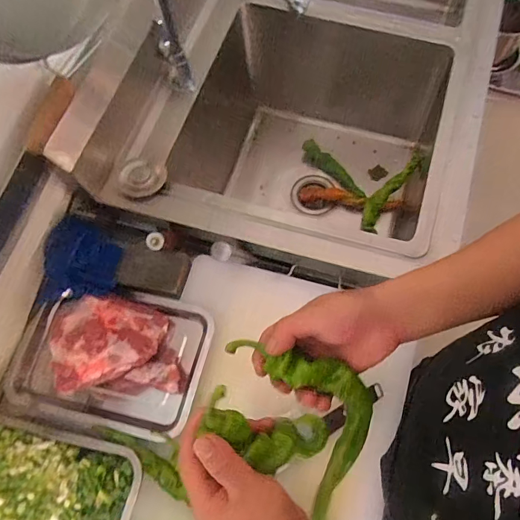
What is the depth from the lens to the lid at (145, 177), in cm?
69.6
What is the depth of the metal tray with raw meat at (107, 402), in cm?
64.3
